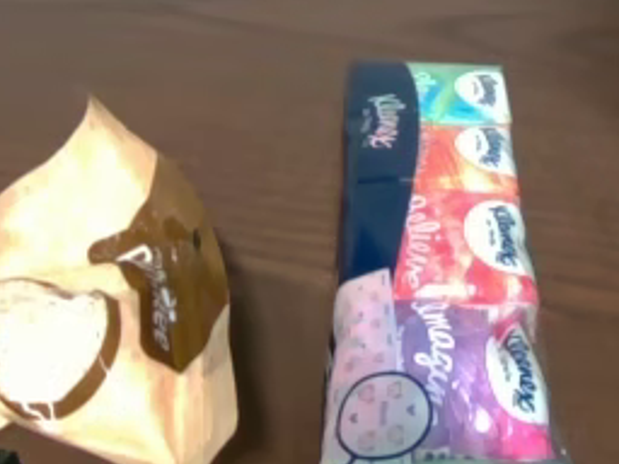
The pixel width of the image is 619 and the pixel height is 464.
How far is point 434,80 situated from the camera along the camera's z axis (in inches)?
13.47

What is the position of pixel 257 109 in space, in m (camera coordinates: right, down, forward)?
(-0.028, -0.069, 0.446)

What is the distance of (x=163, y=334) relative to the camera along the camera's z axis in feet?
0.915

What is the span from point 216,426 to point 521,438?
4.01 inches

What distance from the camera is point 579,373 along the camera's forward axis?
0.297 metres

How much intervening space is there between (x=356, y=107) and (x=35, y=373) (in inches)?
6.21

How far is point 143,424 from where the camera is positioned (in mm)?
263

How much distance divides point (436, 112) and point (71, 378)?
0.172 meters

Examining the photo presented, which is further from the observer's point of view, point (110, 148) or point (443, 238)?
point (110, 148)

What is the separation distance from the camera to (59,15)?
537mm

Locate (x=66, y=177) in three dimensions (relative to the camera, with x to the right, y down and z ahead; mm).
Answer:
(-93, -21, 317)

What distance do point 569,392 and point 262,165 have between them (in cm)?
19.3

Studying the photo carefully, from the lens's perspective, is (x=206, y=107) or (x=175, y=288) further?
(x=206, y=107)

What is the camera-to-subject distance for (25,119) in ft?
1.448

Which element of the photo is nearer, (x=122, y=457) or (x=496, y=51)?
(x=122, y=457)

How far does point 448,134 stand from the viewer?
0.311 metres

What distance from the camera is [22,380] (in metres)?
0.268

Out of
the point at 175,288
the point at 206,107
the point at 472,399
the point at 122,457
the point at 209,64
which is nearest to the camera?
the point at 472,399

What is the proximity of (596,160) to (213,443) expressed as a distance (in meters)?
0.253

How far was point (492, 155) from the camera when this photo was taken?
300mm

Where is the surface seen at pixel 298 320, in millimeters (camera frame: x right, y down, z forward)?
(-3, 36, 325)

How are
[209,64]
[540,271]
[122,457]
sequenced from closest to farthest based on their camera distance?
[122,457] < [540,271] < [209,64]

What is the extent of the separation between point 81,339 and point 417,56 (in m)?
0.299
